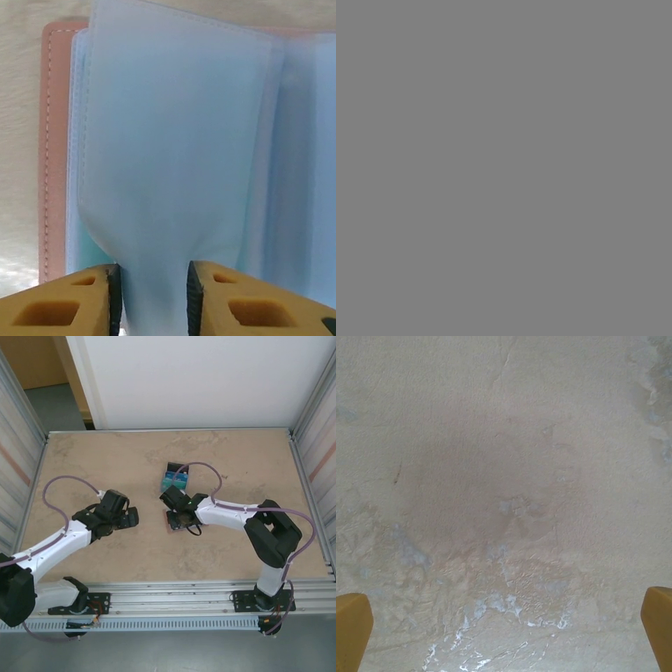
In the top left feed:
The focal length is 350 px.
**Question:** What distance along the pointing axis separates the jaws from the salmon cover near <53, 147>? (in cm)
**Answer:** 4.1 cm

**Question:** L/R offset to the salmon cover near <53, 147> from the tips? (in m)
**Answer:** 0.036 m to the left

